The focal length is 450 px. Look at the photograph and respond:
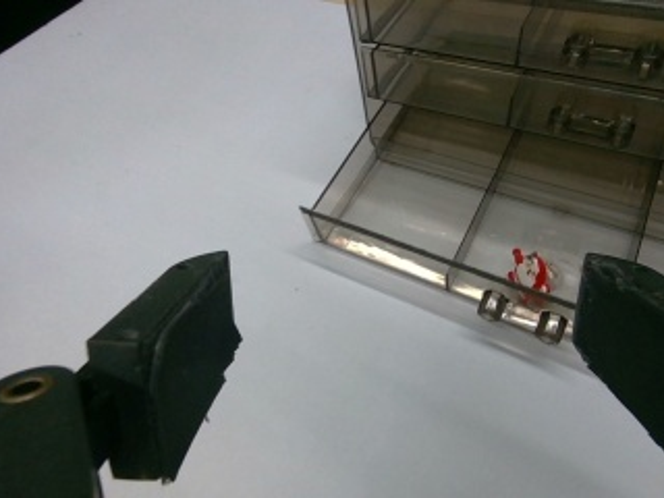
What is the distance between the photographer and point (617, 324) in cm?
8.0

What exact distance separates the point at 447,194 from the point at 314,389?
12.6 cm

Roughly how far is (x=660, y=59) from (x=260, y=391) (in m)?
0.208

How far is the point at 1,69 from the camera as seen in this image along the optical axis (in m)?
0.438

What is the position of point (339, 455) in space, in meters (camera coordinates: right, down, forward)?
(0.003, 0.084, 0.184)

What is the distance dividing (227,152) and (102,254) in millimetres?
99

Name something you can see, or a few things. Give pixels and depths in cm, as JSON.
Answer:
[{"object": "bottom drawer", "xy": [413, 223], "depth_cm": 24.0}]

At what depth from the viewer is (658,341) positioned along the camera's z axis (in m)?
0.071

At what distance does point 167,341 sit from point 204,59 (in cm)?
36.6

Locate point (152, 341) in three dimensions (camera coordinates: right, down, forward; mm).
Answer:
(-26, 13, 67)

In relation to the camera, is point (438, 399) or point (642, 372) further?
point (438, 399)

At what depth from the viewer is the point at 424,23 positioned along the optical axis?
19.8cm

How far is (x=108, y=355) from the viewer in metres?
0.067

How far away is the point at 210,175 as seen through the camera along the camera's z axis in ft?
0.976

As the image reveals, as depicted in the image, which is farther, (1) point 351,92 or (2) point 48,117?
(2) point 48,117

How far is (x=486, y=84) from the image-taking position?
204 millimetres

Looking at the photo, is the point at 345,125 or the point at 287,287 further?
the point at 345,125

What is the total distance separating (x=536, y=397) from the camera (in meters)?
0.180
